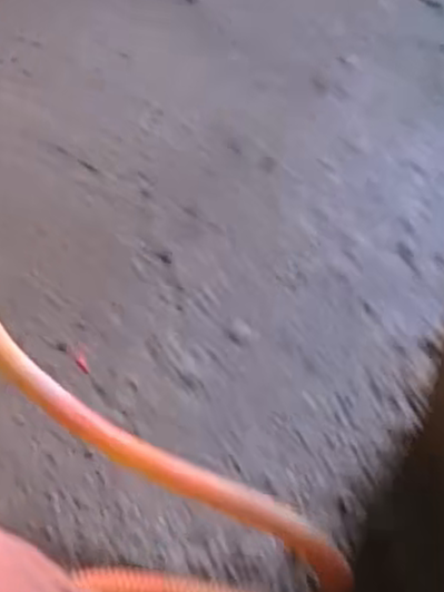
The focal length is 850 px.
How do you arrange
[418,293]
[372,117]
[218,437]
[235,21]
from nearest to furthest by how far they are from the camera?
[218,437]
[418,293]
[372,117]
[235,21]

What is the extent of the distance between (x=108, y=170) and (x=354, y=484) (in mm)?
387

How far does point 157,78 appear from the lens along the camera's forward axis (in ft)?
2.989

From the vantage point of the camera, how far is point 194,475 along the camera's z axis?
562mm

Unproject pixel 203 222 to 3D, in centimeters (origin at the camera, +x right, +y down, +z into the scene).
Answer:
(-1.8, -6.9, 78.6)

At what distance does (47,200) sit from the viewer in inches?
31.70

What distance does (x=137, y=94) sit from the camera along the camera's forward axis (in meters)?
0.890

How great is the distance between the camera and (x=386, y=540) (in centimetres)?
59.8

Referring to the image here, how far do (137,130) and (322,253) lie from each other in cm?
23.8

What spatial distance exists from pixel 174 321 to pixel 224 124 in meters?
0.239

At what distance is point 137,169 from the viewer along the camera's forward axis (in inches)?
32.49

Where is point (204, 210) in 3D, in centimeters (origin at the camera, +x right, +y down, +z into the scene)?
(-1.7, -8.1, 79.3)

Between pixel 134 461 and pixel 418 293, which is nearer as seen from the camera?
pixel 134 461

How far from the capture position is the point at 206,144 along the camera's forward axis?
2.751 feet

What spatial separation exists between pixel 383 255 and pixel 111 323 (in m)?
0.241

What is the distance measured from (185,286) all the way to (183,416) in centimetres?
12.6

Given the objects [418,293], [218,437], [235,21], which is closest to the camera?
[218,437]

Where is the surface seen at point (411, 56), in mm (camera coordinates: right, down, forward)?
(198, -254, 898)

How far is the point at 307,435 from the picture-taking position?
647 millimetres

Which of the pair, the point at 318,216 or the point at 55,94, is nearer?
the point at 318,216

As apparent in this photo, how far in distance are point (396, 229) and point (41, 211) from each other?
0.328 metres

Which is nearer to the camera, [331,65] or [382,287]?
[382,287]

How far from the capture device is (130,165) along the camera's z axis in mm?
830
